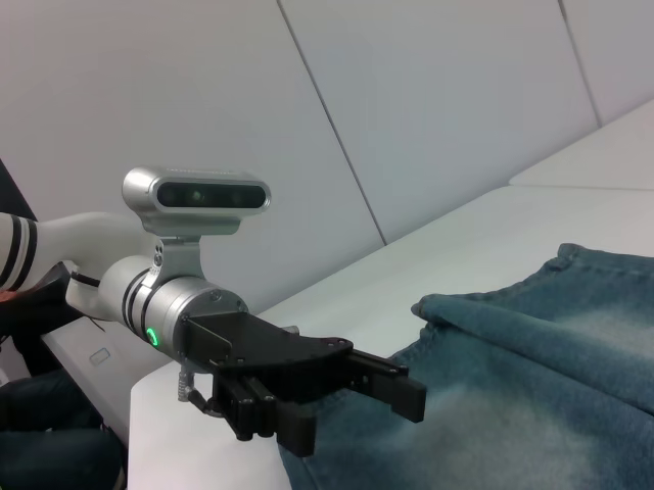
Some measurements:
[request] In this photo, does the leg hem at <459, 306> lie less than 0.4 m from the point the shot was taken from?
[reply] no
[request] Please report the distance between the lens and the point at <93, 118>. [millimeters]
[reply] 762
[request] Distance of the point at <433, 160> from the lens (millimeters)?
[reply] 897
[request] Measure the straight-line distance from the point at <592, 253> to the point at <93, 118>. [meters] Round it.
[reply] 0.59
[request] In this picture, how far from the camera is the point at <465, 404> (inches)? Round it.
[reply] 17
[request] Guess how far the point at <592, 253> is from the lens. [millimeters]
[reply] 537
